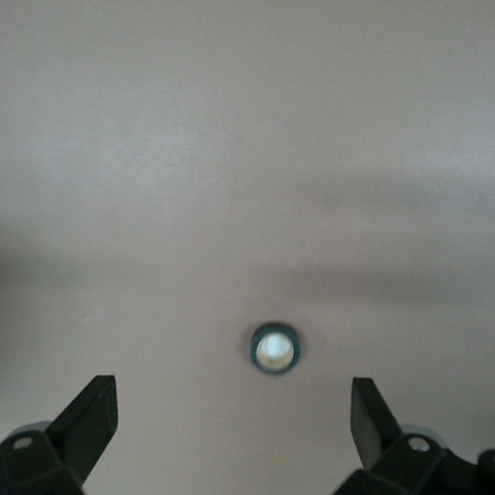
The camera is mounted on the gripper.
Prompt: The small black tape roll near x=274, y=348 — depth in millimetres?
Response: That's 412 mm.

Prompt: Left of the end effector or right of it, where's the small black tape roll near x=274, y=348?
Response: right

